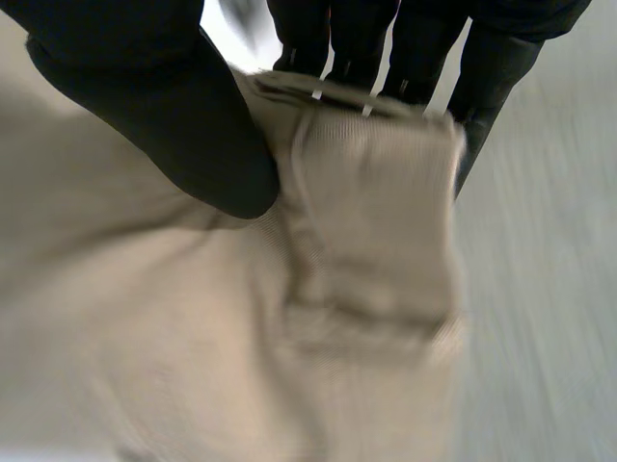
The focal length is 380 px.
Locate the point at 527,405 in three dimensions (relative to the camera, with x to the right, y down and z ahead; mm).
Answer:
(316, 253, 533)

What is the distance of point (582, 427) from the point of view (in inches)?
20.04

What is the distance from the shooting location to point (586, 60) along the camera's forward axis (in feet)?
1.872

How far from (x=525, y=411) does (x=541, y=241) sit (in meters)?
0.245

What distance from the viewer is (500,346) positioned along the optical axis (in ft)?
1.822

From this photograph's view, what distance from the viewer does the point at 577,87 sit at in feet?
1.867

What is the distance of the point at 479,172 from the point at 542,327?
0.248 meters

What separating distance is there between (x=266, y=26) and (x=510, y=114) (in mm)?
399

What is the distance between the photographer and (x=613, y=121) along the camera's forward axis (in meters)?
0.547

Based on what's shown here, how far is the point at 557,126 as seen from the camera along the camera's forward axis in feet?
1.875

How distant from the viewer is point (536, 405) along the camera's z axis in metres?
0.530

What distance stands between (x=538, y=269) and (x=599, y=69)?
313 millimetres

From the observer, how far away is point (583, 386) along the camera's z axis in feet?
1.689

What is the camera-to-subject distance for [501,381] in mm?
549

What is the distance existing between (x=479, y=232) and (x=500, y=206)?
51 millimetres

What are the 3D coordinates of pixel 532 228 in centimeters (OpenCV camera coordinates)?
(34.0, 0.1, 56.4)

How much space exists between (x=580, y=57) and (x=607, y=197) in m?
0.221

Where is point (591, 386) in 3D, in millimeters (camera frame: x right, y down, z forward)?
(390, 216, 512)
